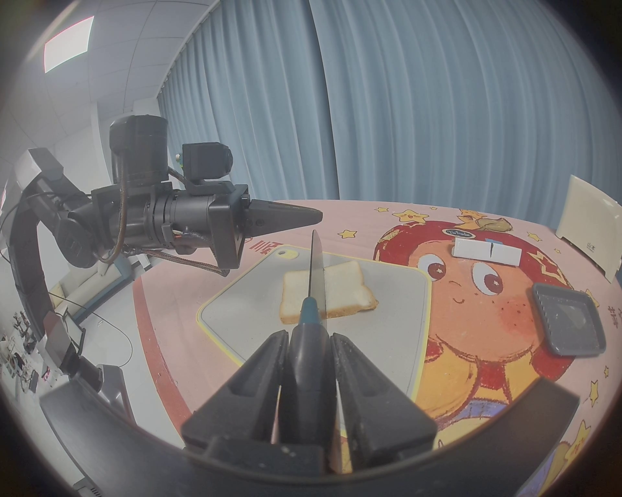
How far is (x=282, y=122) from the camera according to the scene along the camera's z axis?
994 millimetres

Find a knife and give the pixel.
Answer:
(315,268)

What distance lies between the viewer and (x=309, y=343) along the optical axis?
0.075m

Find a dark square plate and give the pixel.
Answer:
(569, 318)

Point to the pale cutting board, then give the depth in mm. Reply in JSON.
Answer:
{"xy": [389, 311], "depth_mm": 157}

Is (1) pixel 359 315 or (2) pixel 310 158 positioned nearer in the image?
(1) pixel 359 315

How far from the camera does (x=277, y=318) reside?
0.175m

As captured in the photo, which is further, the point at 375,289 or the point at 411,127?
the point at 411,127

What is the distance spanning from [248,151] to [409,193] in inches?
51.45

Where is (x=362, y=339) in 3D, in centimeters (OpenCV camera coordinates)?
(4.6, 8.3, 13.7)

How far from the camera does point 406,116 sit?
628 millimetres

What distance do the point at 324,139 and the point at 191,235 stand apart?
1.019 metres

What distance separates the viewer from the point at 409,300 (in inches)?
6.40

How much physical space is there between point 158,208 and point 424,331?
0.844ft

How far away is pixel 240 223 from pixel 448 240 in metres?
0.322

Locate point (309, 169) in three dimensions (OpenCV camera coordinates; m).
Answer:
(-0.015, -0.525, 1.071)

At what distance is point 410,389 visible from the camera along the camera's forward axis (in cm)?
9.1

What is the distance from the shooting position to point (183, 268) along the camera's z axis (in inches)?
12.37

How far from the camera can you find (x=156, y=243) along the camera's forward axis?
117mm

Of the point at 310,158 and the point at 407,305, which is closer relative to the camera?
the point at 407,305
